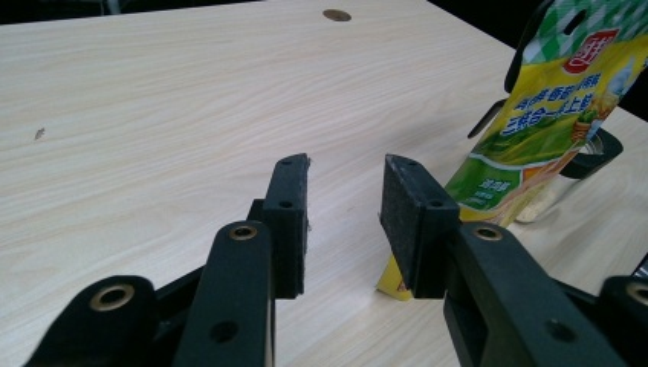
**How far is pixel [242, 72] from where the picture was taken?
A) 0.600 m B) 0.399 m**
B)

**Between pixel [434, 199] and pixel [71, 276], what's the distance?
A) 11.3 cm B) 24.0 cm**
B)

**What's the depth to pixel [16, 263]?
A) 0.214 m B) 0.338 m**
A)

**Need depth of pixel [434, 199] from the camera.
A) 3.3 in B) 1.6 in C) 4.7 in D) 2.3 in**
A)

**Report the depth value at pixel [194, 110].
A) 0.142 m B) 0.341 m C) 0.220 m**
B)

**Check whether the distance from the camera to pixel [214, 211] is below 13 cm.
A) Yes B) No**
B)

